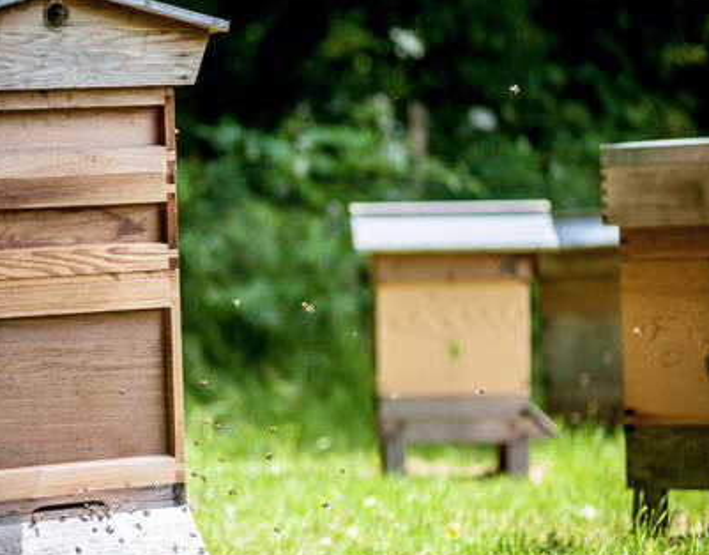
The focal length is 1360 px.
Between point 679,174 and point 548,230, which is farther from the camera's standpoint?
point 548,230

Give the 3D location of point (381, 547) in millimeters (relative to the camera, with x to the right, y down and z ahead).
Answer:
(92, 936, 4706)

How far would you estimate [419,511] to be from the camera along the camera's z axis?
5.36 meters

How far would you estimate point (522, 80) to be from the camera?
28.1ft

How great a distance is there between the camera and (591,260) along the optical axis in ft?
25.2

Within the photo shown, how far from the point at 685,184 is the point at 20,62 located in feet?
7.35

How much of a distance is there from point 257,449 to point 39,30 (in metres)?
3.97

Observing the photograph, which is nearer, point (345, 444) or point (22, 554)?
point (22, 554)

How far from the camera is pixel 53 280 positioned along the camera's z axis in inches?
143

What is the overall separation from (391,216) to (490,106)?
212cm

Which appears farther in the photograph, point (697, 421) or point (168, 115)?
point (697, 421)

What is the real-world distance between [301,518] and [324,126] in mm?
4557

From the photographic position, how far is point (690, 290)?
4.70m

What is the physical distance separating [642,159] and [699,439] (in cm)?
98

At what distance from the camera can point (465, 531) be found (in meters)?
5.04

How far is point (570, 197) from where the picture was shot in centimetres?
1040

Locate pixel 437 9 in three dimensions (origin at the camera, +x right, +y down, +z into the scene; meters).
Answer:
(0.51, -1.64, 8.41)

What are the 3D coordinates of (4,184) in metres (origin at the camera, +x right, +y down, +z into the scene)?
(-0.93, -0.25, 3.58)

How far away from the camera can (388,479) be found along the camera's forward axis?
6.21 meters

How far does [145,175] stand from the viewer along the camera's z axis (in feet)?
12.3

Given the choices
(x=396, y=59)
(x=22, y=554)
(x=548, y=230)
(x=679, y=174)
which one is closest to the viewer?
(x=22, y=554)

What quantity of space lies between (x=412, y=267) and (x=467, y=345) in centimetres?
47

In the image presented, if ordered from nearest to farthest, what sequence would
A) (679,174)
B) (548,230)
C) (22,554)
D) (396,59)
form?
(22,554) → (679,174) → (548,230) → (396,59)
